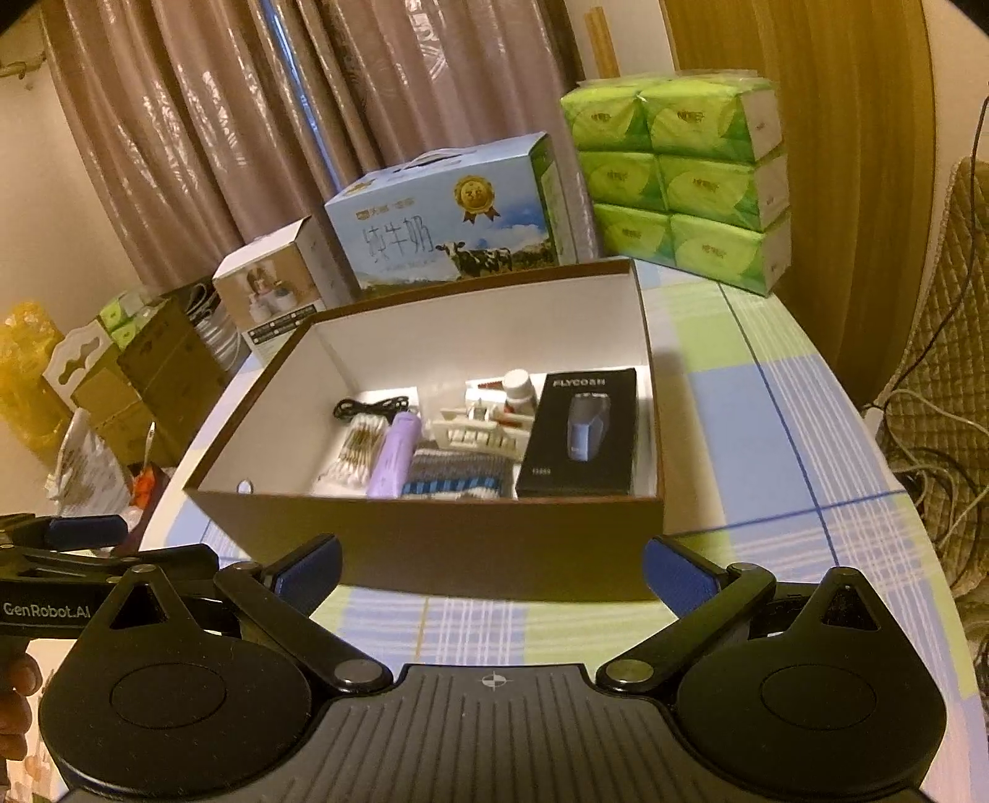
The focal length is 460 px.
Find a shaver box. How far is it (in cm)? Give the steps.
Position in the image: (581, 444)
Opposite edges: (532, 433), (636, 431)
Size in pixels = √((636 - 532)² + (433 - 431)²) = 104 px
Physical size ≈ 7.8 cm
Depth = focal length × physical size / size in pixels = 460 × 7.8 / 104 = 34.5 cm
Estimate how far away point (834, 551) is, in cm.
24.9
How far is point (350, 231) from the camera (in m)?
0.53
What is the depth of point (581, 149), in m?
0.52
